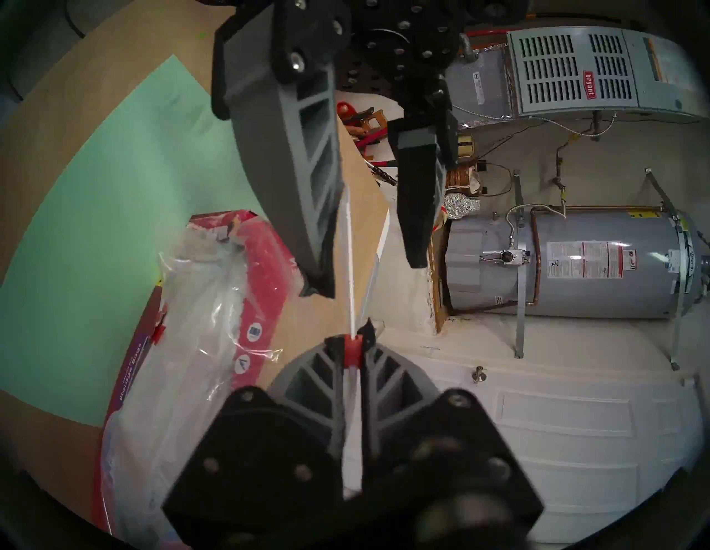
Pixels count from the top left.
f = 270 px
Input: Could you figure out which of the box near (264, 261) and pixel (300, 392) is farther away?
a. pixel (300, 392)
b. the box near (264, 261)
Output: b
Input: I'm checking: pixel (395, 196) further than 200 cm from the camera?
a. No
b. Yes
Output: a
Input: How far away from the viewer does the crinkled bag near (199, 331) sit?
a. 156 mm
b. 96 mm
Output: a
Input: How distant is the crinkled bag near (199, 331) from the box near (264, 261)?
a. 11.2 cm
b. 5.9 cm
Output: b
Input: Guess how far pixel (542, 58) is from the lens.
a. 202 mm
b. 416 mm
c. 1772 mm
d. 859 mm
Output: d
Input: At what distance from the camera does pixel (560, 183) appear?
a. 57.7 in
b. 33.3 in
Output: a
